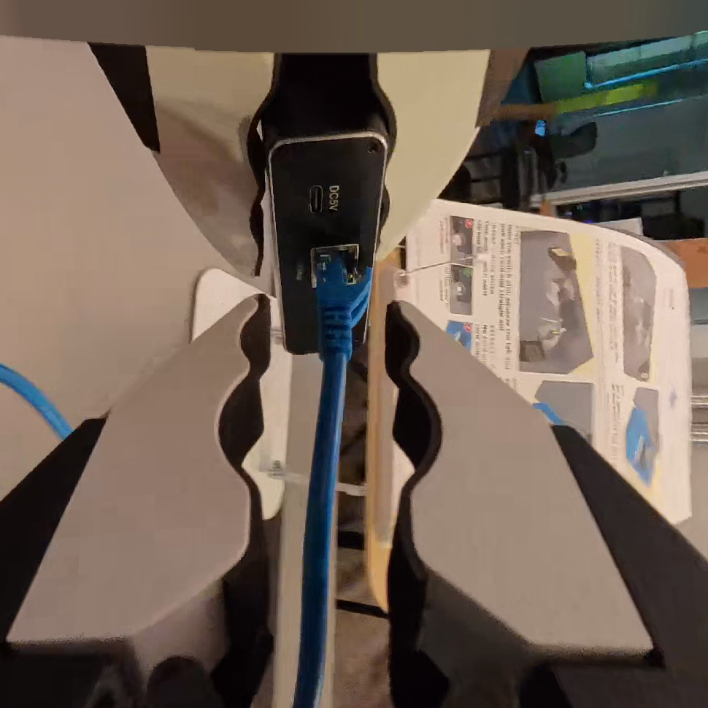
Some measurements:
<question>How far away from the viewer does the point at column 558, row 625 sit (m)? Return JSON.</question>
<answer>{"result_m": 0.066}</answer>
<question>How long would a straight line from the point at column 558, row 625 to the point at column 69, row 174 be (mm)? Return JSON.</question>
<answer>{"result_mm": 410}</answer>
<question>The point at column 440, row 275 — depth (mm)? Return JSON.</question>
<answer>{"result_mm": 483}</answer>
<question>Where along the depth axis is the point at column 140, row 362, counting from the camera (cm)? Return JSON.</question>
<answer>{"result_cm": 43.8}</answer>
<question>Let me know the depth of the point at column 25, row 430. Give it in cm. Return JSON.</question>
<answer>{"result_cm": 34.6}</answer>
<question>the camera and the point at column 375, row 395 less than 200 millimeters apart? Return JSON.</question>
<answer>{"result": false}</answer>
